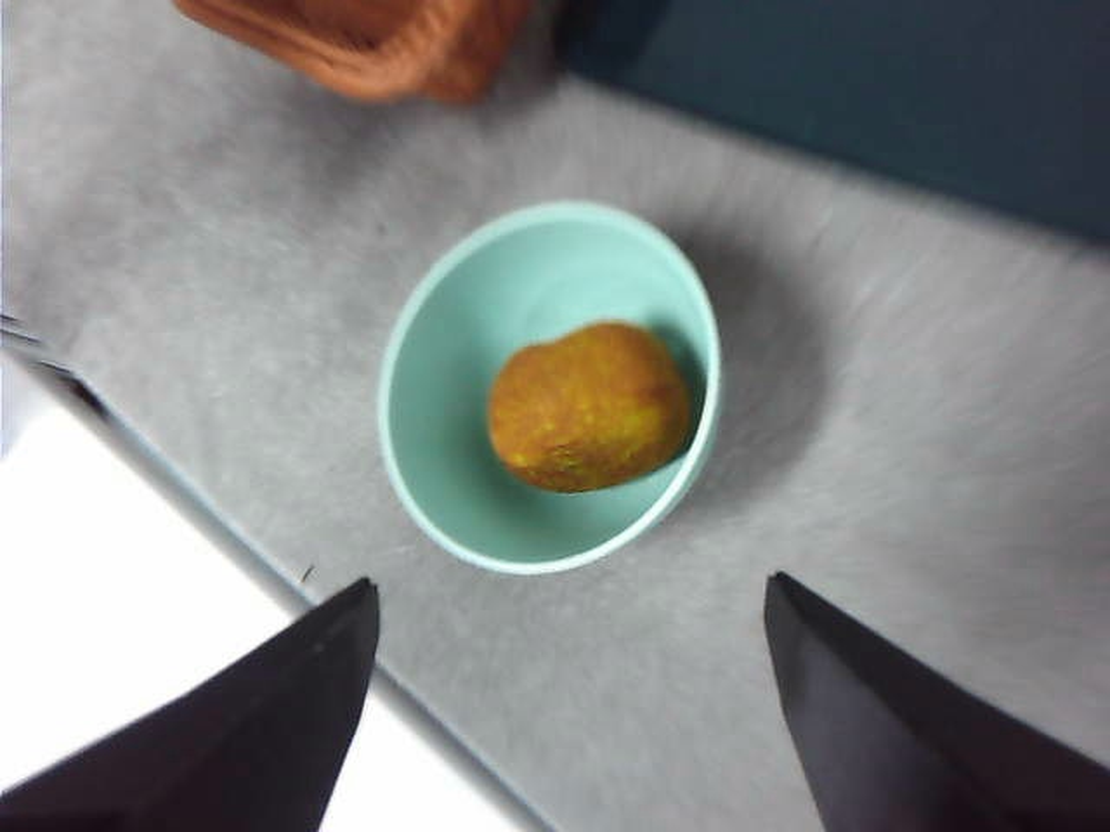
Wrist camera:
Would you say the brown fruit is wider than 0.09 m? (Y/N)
N
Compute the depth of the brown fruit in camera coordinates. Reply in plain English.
0.248 m from the camera.
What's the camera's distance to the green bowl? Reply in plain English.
Maybe 0.279 m.
